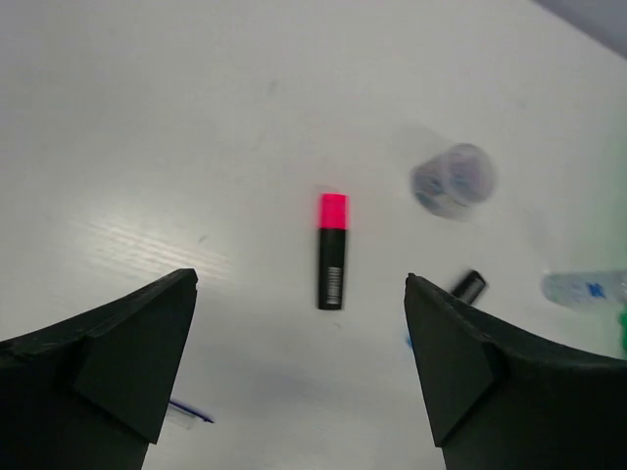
| end effector to the pink highlighter at column 332, row 253 axial | 0.13 meters |
| the pink highlighter at column 332, row 253 left/right from fingers | 0.02 meters right |
